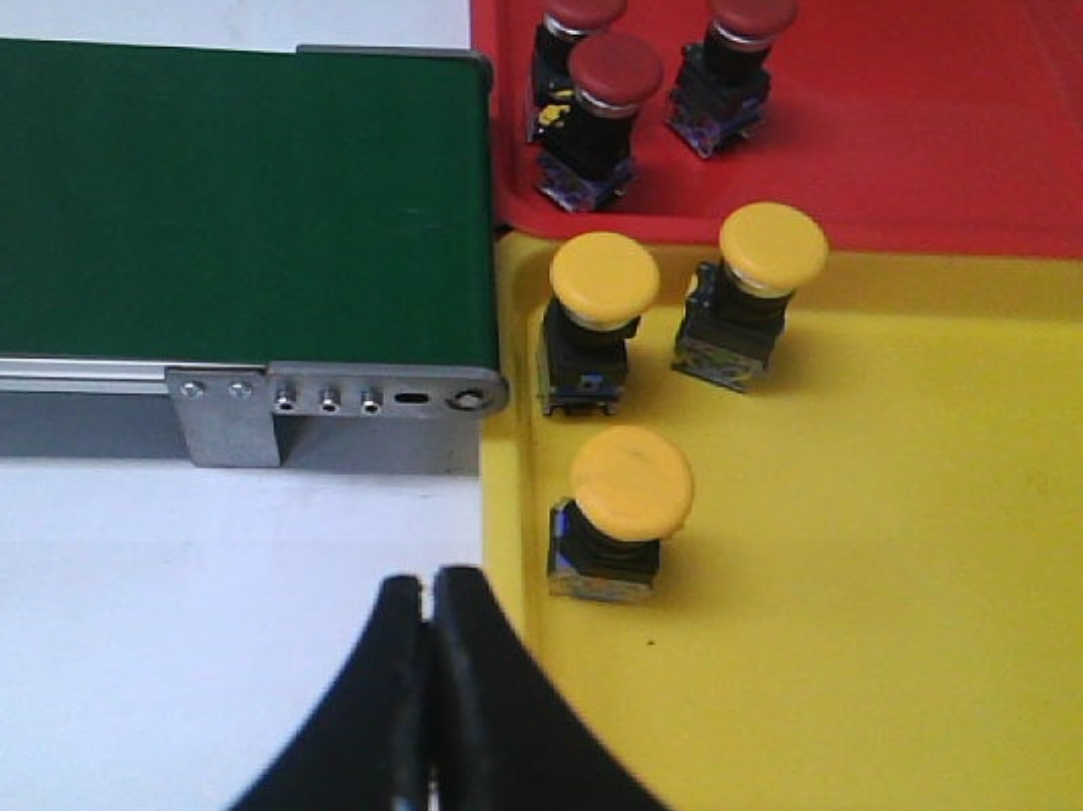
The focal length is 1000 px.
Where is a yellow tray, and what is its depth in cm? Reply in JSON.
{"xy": [842, 684], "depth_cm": 34.7}
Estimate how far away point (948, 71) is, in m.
0.516
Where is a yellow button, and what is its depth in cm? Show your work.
Position in the image: (629, 477)
Opposite edges: (570, 483), (692, 483)
Size in the image = 692 - 570 = 122 px
Actual size ≈ 3.7 cm
Depth = focal length · actual size / size in the image = 1000 · 3.7 / 122 = 30.3 cm
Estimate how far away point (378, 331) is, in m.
0.335
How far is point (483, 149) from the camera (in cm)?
38.3
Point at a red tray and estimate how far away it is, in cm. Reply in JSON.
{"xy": [923, 126], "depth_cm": 49.4}
